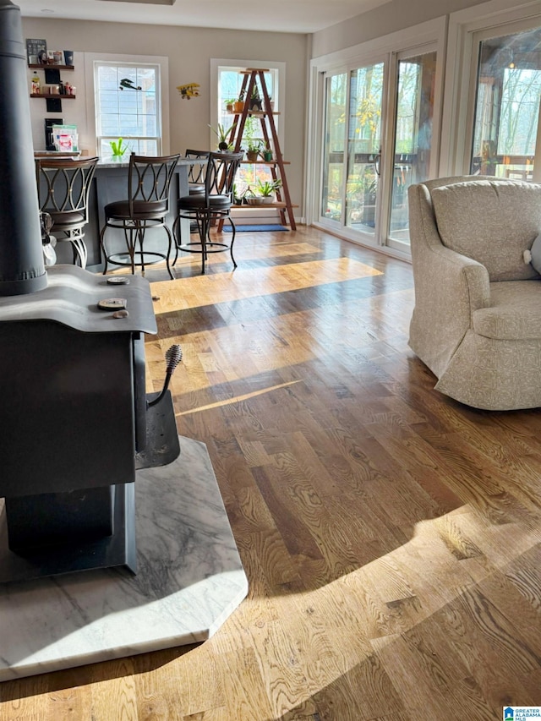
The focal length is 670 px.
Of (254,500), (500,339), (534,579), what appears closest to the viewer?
(534,579)

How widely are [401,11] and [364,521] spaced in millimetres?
5647

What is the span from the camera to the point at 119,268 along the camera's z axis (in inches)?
232

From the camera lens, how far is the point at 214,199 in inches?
228

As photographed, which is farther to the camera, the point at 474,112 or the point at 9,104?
the point at 474,112

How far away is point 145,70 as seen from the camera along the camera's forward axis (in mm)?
8234

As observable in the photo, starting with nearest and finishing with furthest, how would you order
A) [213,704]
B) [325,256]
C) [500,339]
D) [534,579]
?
1. [213,704]
2. [534,579]
3. [500,339]
4. [325,256]

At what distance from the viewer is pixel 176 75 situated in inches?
327

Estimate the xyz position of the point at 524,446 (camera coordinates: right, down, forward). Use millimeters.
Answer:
(997, 338, 2621)

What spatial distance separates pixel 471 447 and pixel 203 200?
12.6ft

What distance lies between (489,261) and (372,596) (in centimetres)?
210

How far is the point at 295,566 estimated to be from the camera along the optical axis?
1.88 metres

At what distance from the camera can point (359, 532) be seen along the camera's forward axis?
204cm

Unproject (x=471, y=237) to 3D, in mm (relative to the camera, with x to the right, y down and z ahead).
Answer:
(996, -608, 3314)

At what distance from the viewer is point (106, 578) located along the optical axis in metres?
1.75

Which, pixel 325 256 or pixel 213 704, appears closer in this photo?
pixel 213 704

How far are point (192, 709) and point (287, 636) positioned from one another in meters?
0.30

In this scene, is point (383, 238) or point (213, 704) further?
point (383, 238)

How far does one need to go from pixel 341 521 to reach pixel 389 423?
0.82 meters

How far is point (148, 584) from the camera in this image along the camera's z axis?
174 cm

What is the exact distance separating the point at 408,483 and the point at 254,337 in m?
1.88

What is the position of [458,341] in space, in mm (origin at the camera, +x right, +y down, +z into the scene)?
(852, -84, 3025)

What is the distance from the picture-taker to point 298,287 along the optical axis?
5359 millimetres
